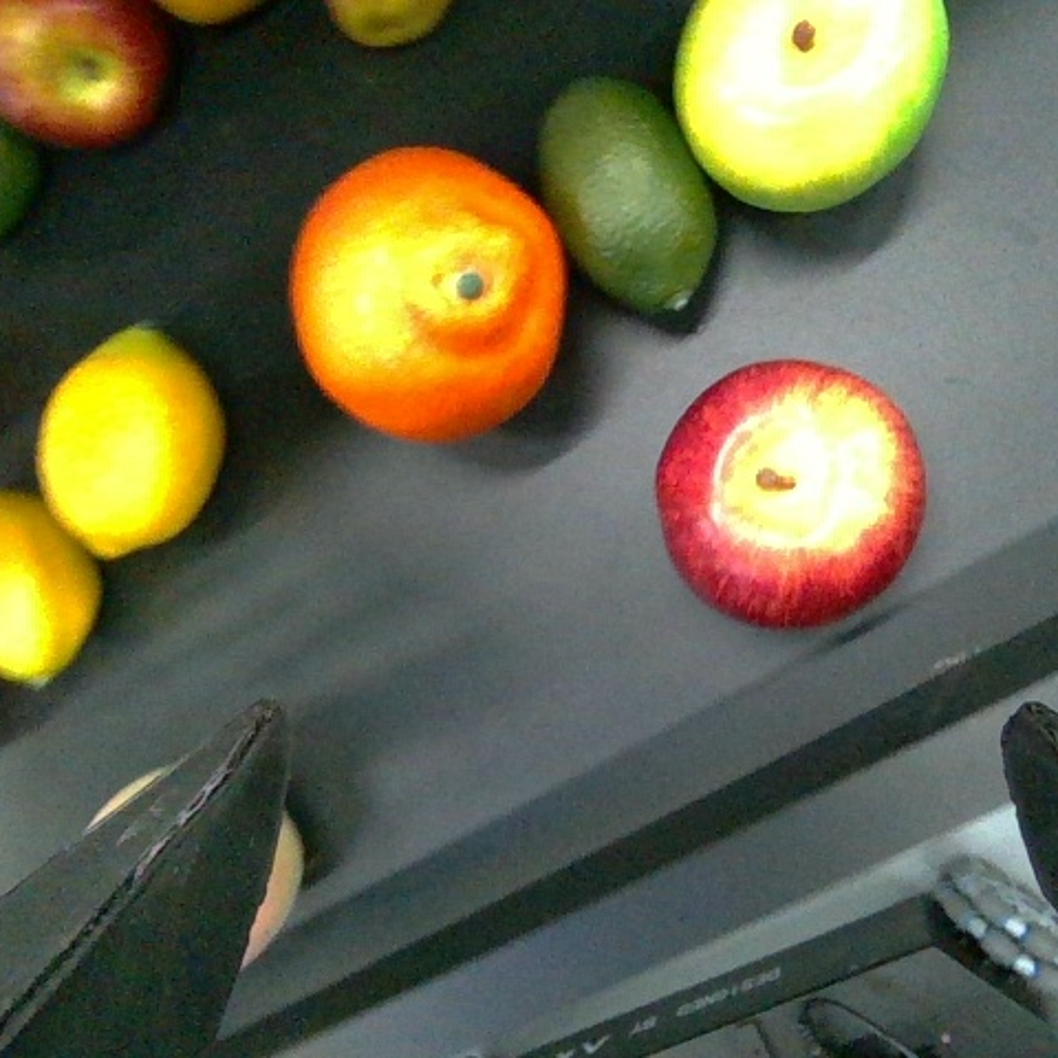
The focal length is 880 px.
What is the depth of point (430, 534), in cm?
34.3
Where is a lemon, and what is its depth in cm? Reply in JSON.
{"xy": [131, 452], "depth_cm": 32.5}
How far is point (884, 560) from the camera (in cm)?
25.3
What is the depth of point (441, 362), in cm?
25.7
